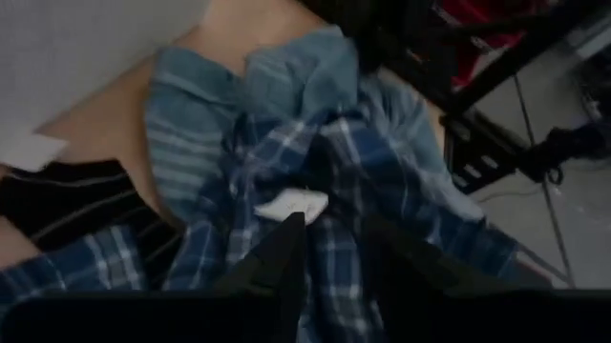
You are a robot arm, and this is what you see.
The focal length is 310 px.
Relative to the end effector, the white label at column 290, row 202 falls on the left.
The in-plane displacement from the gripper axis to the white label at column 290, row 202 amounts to 0.9 in to the left and 1.5 in down.
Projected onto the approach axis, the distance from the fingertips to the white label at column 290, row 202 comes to 4.0 in.
